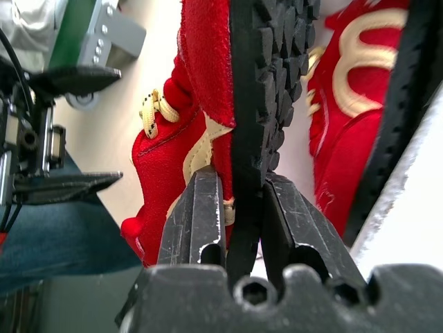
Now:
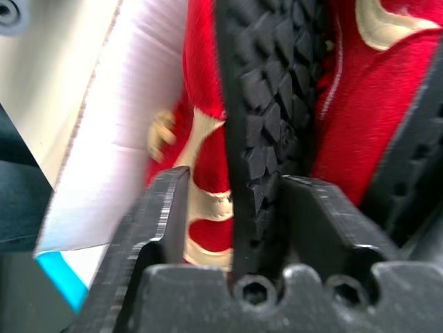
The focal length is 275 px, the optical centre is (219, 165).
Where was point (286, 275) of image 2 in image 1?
on the gripper
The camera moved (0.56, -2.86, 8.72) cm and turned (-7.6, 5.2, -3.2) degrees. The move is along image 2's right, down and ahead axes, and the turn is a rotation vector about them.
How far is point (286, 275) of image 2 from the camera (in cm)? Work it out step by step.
In image 1: it moves with the camera, so can't triangulate
Depth ~ 5.6 cm
